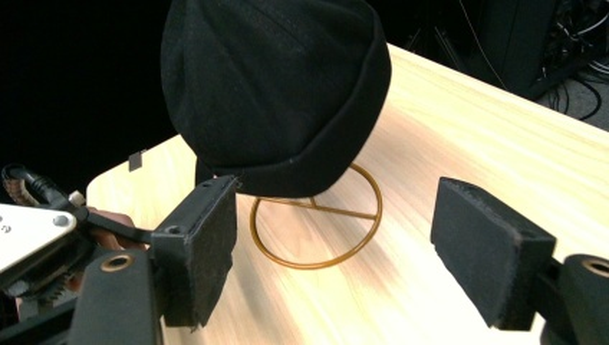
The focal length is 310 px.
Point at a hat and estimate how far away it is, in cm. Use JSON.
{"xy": [277, 86], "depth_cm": 17.1}
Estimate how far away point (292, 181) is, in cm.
18.5
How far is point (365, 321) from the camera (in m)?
0.277
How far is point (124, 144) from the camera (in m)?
1.136
